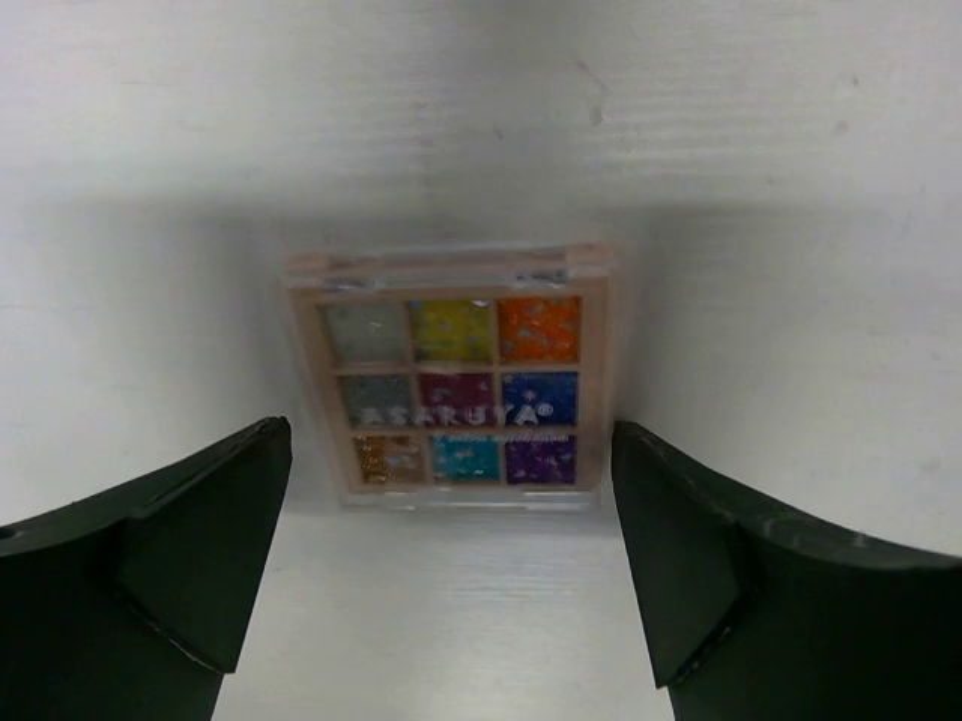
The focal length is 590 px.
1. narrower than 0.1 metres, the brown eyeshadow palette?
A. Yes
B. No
A
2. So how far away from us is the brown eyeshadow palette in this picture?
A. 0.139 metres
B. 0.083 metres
A
